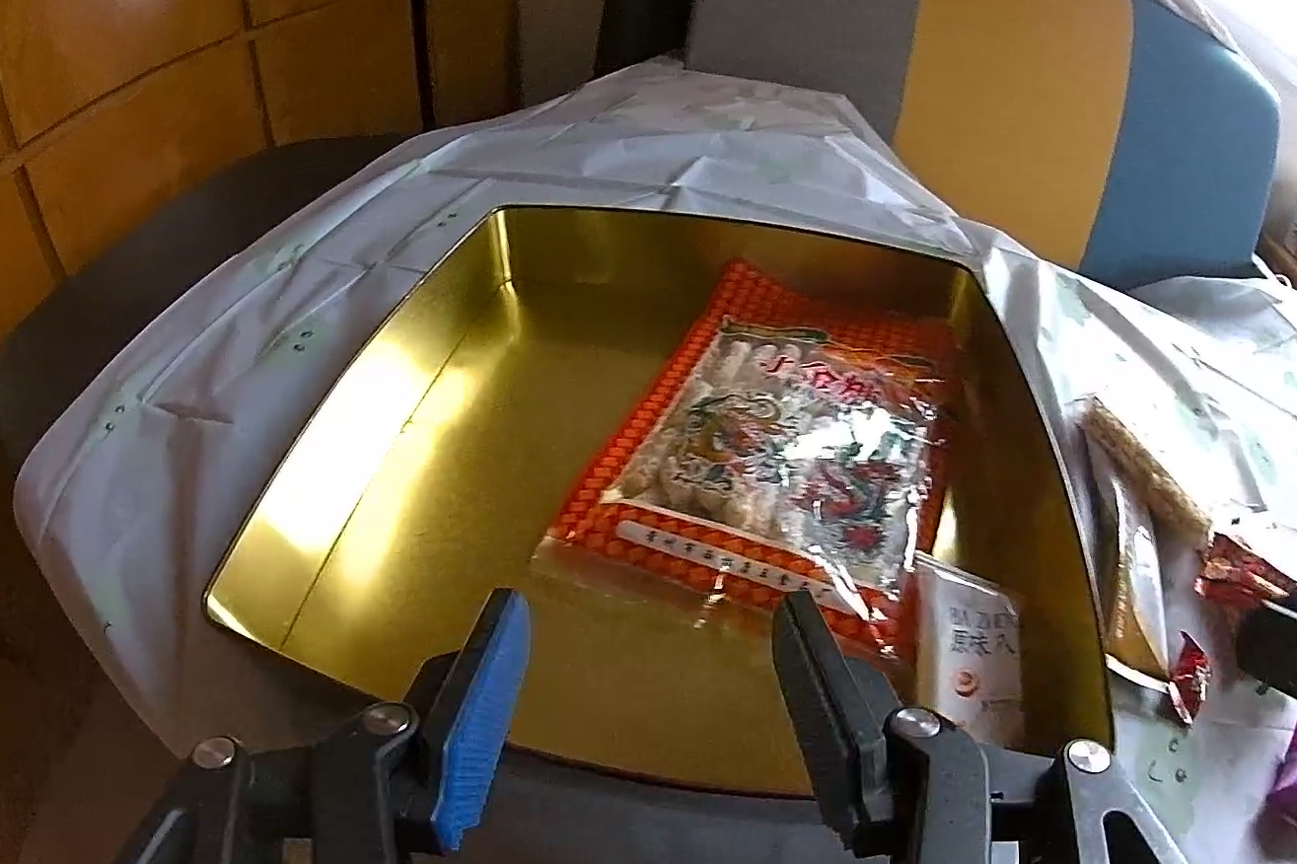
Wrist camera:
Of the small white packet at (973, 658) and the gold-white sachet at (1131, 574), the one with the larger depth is the gold-white sachet.
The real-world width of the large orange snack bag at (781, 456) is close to 5.4in.
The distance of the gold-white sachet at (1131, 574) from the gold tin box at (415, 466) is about 12.7in.
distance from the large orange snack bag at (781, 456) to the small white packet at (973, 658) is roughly 4.2in
